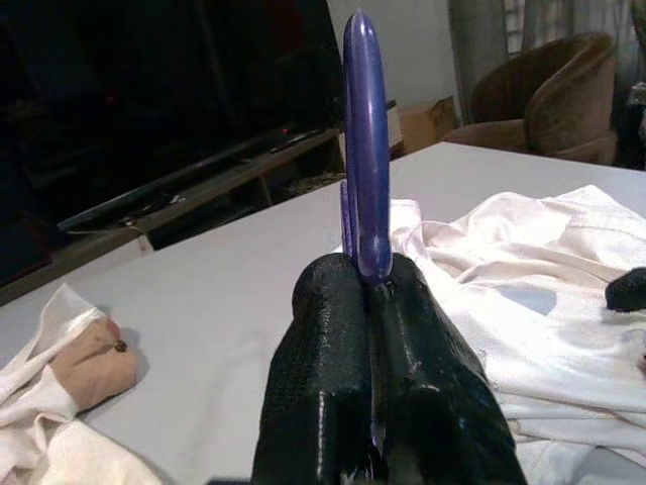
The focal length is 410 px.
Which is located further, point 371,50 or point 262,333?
point 262,333

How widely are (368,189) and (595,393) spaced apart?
0.203 metres

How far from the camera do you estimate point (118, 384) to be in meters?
0.362

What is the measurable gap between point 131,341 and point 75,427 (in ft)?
0.423

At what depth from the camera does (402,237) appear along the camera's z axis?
1.096 ft

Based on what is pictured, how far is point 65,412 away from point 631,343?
40.6 centimetres

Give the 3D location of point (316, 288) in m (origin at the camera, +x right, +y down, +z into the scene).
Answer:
(-0.002, 0.009, 0.078)

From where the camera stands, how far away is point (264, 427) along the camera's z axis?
2.42 inches

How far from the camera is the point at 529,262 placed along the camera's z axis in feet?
1.004

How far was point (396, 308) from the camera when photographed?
0.235 ft

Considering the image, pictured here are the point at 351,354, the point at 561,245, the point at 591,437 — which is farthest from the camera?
the point at 561,245

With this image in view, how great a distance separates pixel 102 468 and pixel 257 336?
154 millimetres

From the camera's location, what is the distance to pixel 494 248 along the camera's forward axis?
0.335 meters

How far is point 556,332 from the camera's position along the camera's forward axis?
241 mm

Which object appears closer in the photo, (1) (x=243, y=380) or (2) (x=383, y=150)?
(2) (x=383, y=150)

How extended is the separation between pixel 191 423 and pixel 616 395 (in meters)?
0.275

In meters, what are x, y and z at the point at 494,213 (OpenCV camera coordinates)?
(0.163, -0.028, 0.403)

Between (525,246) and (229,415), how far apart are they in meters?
0.260

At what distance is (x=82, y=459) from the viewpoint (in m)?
0.298

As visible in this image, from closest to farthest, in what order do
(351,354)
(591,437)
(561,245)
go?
(351,354) → (591,437) → (561,245)

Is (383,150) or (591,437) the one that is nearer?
(383,150)

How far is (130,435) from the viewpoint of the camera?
12.57 inches

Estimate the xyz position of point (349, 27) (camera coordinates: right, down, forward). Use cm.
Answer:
(0.4, -4.1, 8.0)
